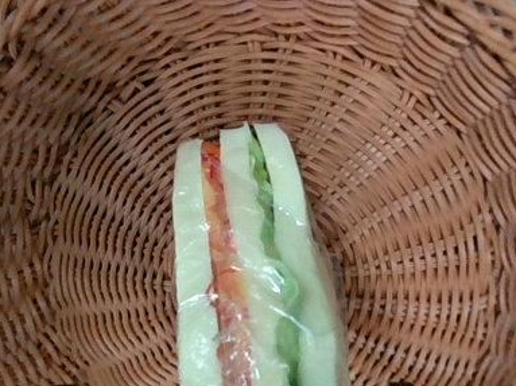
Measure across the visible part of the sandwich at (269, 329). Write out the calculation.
Actual size ≈ 5.2 cm
Edges: (178, 332), (343, 328)
Size in pixels = √((343 - 178)² + (332 - 328)²) = 165 px
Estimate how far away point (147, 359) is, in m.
0.265
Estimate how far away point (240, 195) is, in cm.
19.2
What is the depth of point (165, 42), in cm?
22.9
